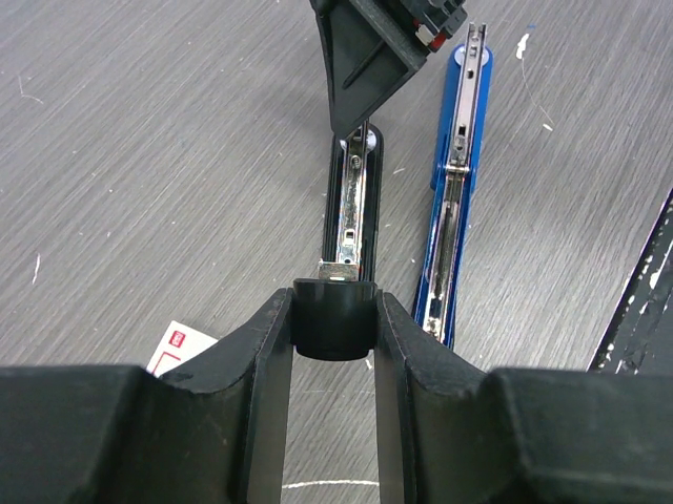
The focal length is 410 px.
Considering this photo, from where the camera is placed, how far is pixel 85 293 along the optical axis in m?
0.310

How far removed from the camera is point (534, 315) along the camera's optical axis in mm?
268

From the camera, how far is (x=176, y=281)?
1.002 feet

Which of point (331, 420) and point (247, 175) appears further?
point (247, 175)

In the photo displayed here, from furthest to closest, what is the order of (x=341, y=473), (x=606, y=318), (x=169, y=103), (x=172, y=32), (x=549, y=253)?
1. (x=172, y=32)
2. (x=169, y=103)
3. (x=549, y=253)
4. (x=606, y=318)
5. (x=341, y=473)

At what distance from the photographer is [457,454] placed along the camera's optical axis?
30mm

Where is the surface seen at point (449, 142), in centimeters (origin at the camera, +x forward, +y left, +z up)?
(29.6, -8.1, 8.0)

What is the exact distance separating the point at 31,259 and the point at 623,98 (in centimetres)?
49.4

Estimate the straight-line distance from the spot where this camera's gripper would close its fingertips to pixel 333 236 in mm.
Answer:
153

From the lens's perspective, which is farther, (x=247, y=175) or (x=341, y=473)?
(x=247, y=175)

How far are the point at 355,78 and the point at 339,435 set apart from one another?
0.708ft

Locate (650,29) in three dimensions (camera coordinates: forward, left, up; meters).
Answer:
(0.354, -0.272, 0.194)

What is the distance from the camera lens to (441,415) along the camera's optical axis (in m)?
0.033

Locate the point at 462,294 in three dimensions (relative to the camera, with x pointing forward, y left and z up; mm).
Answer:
(279, -85, -28)

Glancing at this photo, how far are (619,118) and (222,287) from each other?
335 millimetres

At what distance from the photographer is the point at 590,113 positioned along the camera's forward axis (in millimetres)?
326

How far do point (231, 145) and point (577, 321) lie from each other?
294 mm

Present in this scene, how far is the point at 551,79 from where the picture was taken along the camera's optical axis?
34.4 centimetres

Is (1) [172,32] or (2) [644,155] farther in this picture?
(1) [172,32]

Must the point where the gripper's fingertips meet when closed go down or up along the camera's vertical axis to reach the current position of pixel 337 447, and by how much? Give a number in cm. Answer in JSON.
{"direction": "down", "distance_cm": 9.9}

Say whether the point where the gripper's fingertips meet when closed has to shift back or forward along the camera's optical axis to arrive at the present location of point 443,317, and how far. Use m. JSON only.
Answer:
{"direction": "forward", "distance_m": 0.098}

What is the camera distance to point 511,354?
260mm

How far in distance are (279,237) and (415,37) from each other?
16.3cm

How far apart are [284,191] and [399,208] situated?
0.299 ft

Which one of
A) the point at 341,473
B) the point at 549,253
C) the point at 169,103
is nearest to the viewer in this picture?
the point at 341,473

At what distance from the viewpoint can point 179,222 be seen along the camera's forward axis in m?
0.326

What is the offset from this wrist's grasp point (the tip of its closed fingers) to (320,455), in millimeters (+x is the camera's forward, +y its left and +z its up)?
(95, 8, -103)
